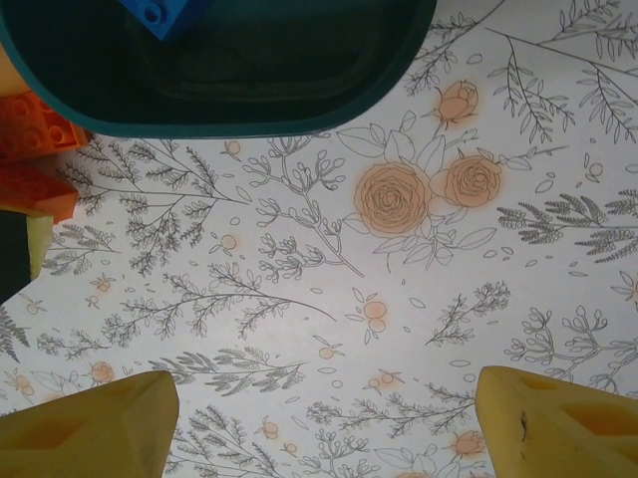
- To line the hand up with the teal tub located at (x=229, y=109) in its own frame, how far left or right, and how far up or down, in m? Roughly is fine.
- It's 0.05 m left and 0.05 m up.
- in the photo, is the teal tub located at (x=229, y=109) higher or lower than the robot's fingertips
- In the photo, the teal tub located at (x=229, y=109) appears higher than the robot's fingertips.
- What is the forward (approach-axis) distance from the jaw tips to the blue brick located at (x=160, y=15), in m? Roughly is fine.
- I'd say 0.13 m.
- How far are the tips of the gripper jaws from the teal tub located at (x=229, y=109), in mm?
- approx 147 mm
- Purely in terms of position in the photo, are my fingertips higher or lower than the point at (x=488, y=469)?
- The fingertips are higher in the photo.
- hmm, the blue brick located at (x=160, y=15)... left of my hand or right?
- Left, judging by the image.
